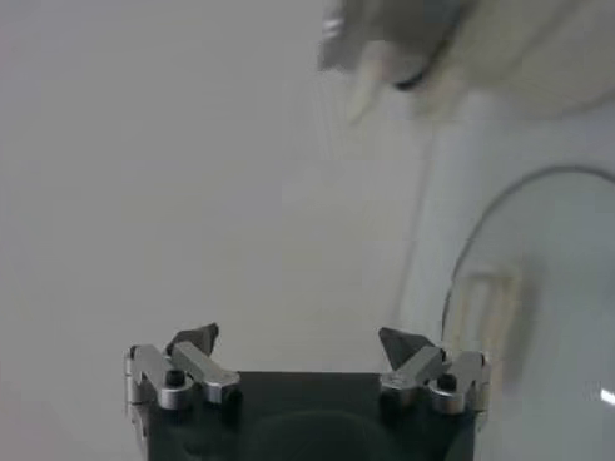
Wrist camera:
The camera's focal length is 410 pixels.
Between the spot at pixel (333, 122) and the spot at pixel (476, 165), the object deeper in the scene is the spot at pixel (333, 122).
The camera is separated from the spot at pixel (258, 150) by 637 millimeters.
Looking at the spot at pixel (470, 340) and the spot at pixel (408, 24), the one further back is the spot at pixel (470, 340).
From where the picture was taken, the spot at pixel (370, 58) is about 288 millimeters away.
